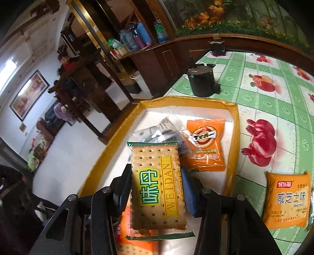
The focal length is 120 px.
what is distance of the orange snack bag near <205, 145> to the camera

161 mm

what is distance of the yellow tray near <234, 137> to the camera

126 mm

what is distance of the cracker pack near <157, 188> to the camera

99 mm

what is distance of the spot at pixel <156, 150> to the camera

124 mm

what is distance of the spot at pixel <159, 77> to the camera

1398 mm

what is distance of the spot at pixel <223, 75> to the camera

262 mm

